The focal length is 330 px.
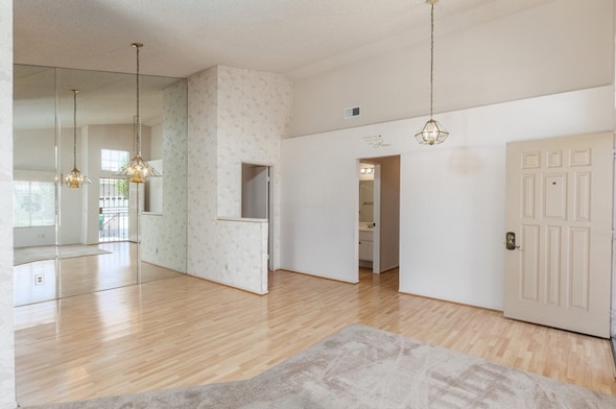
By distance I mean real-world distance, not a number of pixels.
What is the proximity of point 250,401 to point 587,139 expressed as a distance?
13.9 ft

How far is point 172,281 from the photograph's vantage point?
6.20m

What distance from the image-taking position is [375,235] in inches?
261

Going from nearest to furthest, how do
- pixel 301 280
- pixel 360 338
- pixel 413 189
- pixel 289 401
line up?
1. pixel 289 401
2. pixel 360 338
3. pixel 413 189
4. pixel 301 280

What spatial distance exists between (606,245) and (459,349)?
6.38ft

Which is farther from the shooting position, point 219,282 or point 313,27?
point 219,282

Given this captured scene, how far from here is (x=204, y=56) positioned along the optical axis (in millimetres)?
5663

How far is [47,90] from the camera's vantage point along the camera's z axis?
17.0 ft

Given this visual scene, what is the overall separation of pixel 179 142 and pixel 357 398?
230 inches

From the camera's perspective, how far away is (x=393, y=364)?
2981 millimetres

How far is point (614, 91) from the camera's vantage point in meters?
3.59

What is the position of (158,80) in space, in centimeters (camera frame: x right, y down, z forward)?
(-291, -240, 651)

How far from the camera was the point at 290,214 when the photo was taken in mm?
6908

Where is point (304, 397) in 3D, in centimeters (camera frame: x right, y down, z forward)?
(-3, 144, 250)

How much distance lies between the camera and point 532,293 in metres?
3.96

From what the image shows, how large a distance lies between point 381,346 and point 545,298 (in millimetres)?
2132

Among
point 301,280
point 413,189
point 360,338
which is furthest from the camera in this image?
point 301,280

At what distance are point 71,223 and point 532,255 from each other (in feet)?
21.4

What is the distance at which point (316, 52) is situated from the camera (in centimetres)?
566

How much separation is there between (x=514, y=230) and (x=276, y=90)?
16.4 feet

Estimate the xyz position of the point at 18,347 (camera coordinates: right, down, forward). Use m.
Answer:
(-2.90, 1.44, 3.36)

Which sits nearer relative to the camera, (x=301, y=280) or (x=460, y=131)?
(x=460, y=131)

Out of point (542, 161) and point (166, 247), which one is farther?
point (166, 247)
